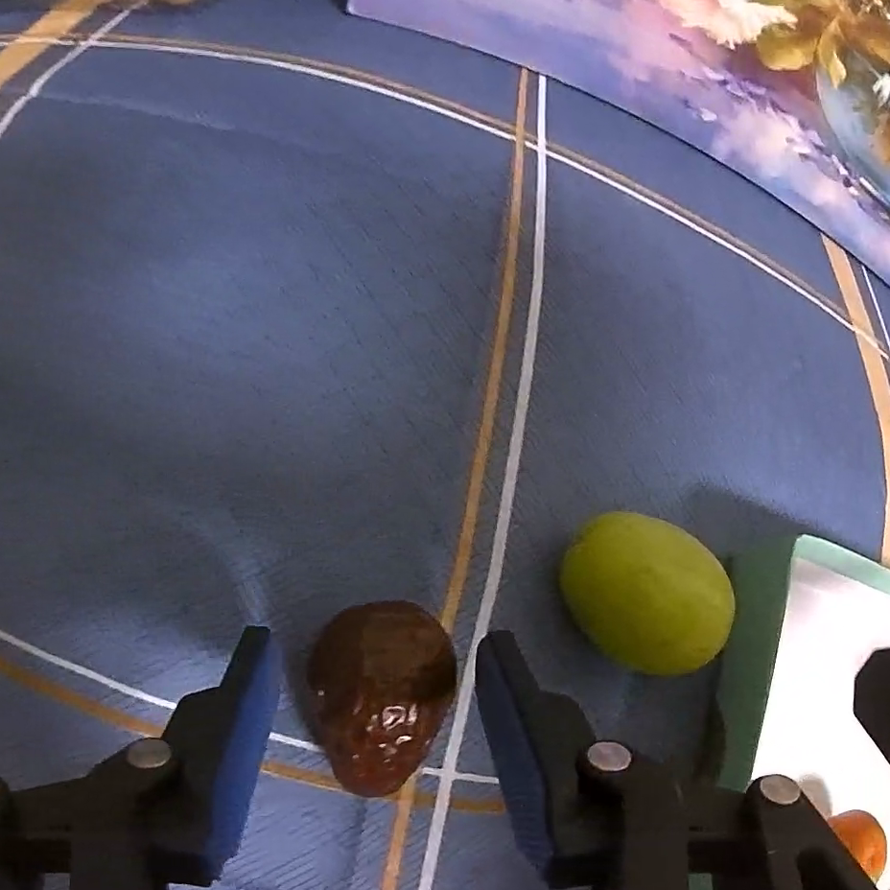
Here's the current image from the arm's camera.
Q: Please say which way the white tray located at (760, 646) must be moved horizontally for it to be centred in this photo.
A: left
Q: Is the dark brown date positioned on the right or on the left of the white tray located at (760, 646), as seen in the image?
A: left
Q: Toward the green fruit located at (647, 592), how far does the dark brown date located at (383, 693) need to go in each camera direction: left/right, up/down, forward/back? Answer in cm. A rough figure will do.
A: right by 6 centimetres, up by 2 centimetres, forward by 2 centimetres
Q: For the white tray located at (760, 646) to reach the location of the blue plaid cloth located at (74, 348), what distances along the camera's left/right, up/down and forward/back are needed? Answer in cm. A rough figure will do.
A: left by 19 centimetres, up by 8 centimetres, forward by 0 centimetres
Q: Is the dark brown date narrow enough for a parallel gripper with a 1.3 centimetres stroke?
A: no
